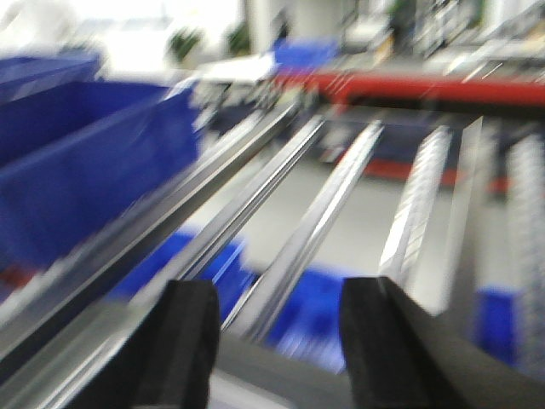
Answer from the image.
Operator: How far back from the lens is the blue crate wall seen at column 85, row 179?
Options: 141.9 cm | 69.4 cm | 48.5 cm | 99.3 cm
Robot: 69.4 cm
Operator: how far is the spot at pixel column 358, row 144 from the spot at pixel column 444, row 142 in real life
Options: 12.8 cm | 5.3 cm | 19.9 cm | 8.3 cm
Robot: 19.9 cm
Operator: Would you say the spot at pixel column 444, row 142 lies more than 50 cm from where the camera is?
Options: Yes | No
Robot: Yes
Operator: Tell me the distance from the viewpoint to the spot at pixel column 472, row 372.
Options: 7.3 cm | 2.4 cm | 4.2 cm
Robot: 7.3 cm
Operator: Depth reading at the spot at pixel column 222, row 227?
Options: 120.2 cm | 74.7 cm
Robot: 74.7 cm
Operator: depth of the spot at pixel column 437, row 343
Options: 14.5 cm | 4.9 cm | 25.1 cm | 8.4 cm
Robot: 8.4 cm
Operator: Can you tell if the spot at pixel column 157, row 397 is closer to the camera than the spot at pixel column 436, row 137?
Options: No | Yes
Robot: Yes
